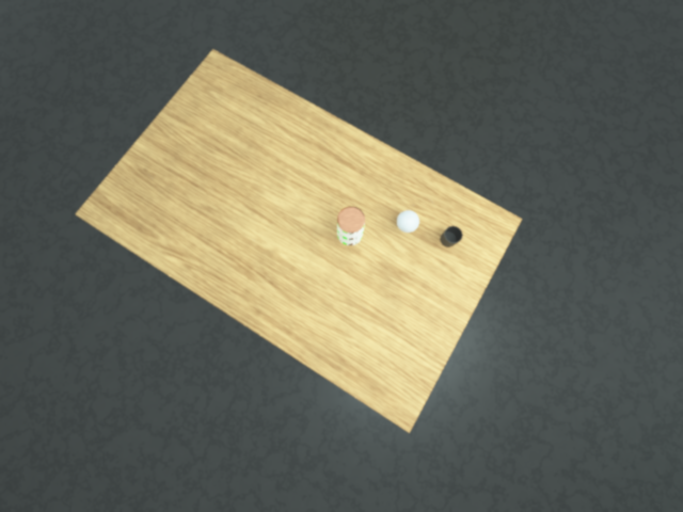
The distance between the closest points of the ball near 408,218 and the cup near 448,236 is 67mm.
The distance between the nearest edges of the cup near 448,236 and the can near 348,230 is 205mm.
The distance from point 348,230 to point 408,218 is 174mm.
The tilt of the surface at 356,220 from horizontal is 1 degree.
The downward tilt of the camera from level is 77 degrees.
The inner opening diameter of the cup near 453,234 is 44mm.
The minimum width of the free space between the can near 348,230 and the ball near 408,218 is 91mm.
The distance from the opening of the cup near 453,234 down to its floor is 42mm.
